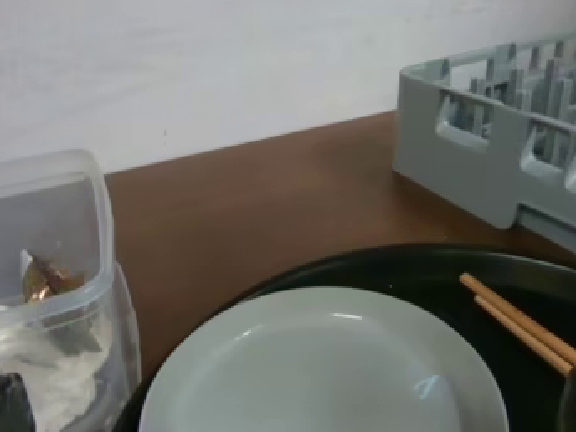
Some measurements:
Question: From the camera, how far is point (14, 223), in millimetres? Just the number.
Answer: 396

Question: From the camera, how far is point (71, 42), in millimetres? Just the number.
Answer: 541

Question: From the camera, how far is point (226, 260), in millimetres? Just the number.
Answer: 448

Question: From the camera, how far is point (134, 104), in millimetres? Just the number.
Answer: 591

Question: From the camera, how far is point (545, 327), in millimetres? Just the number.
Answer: 346

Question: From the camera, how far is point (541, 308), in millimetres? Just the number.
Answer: 359

